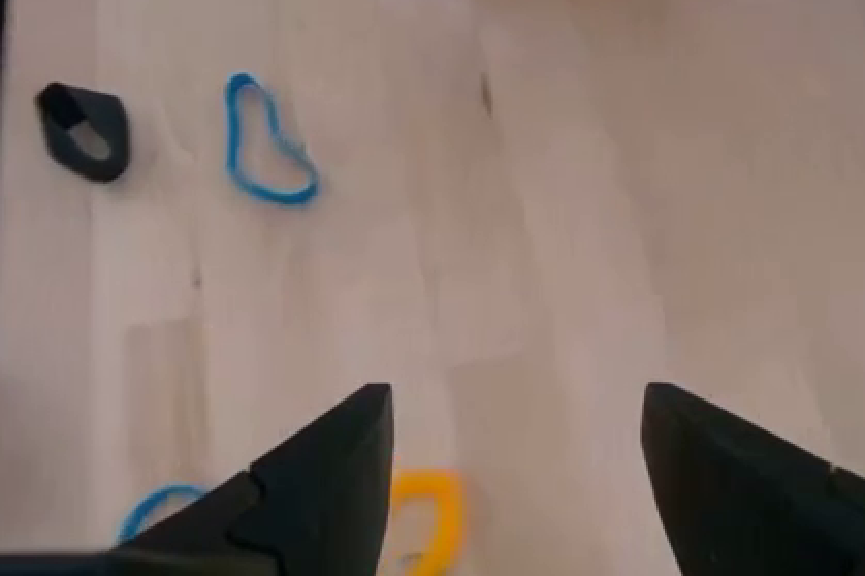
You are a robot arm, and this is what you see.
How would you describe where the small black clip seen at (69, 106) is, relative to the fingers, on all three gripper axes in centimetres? 18.9 cm left; 3.2 cm up; 21.5 cm forward
